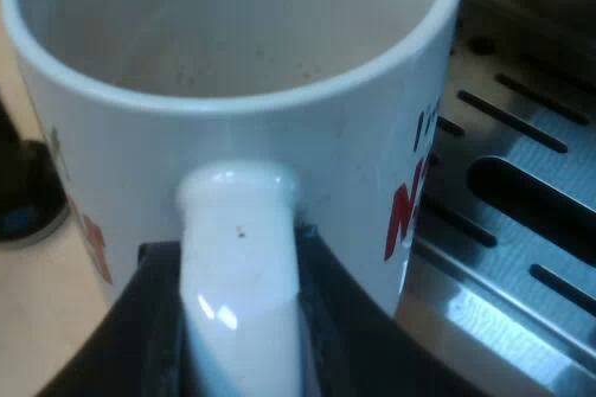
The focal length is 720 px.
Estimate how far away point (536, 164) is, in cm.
25.2
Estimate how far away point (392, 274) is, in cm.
16.3
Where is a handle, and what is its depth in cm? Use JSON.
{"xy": [238, 267], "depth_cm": 9.6}
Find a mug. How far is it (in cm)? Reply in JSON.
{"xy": [231, 24], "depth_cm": 18.5}
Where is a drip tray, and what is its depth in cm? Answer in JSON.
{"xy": [502, 266], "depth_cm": 22.8}
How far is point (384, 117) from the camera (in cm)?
11.8
